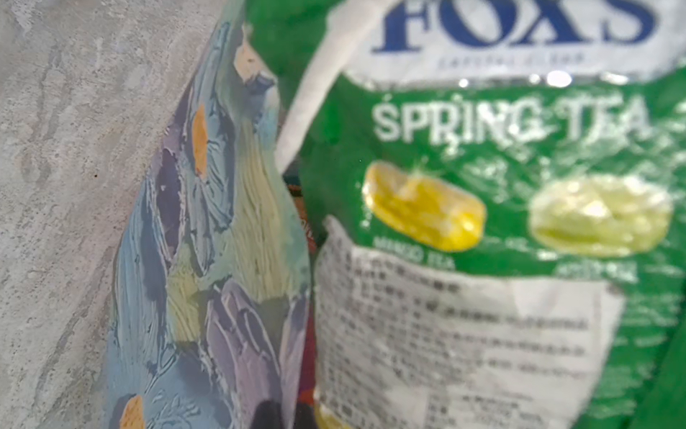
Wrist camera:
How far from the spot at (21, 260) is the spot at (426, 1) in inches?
~12.4 in
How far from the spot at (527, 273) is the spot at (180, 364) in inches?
~4.5 in
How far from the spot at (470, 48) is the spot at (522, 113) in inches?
~0.4 in
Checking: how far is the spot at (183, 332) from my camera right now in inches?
About 5.9 in.
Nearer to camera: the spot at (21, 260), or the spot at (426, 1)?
The spot at (426, 1) is the nearer one.
